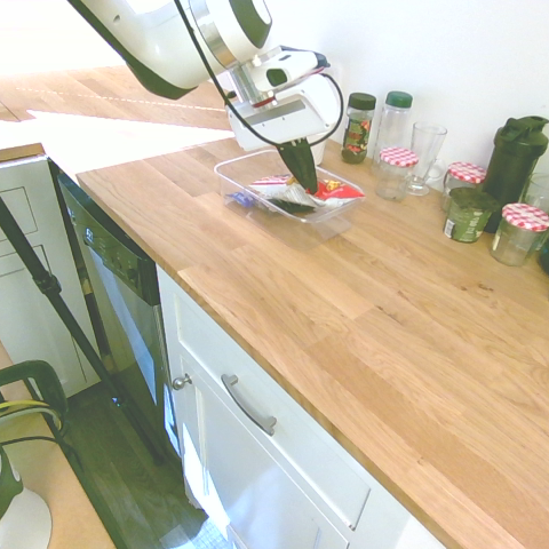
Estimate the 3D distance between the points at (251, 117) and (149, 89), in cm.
17.8
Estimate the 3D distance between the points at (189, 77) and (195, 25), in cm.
6.0
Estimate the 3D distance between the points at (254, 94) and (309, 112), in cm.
8.3
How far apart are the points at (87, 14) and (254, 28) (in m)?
0.177
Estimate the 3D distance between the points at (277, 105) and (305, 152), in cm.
8.4
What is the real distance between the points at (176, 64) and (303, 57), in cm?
17.3
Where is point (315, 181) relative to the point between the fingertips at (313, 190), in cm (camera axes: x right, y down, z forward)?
0.2, -1.2, -1.4
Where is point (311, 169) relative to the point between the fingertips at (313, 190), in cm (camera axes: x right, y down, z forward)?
-0.4, -2.8, -2.6
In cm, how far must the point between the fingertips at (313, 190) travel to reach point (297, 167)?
4.9
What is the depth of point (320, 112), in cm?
61.1
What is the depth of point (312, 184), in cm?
72.8
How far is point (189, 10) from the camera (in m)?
0.506
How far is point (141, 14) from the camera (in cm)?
52.0
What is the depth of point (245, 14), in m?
0.503
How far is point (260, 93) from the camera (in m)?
0.627
